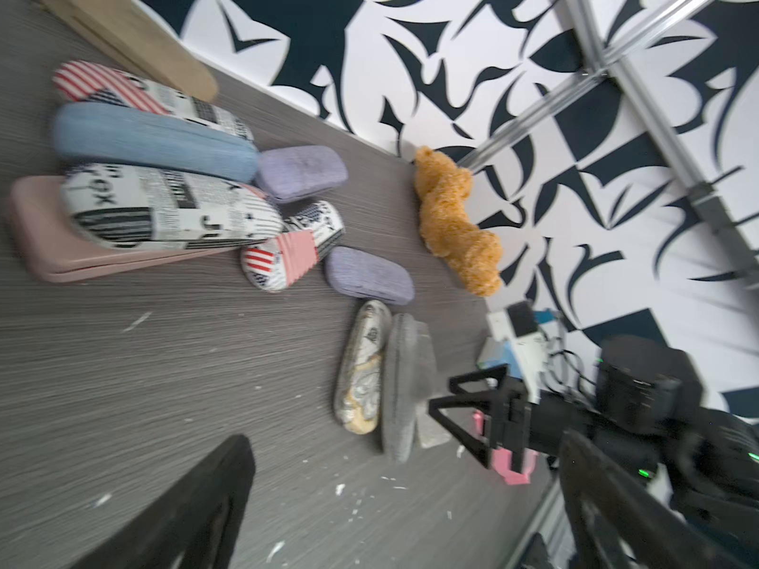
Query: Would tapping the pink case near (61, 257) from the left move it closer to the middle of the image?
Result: yes
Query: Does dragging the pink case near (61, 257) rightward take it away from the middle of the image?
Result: no
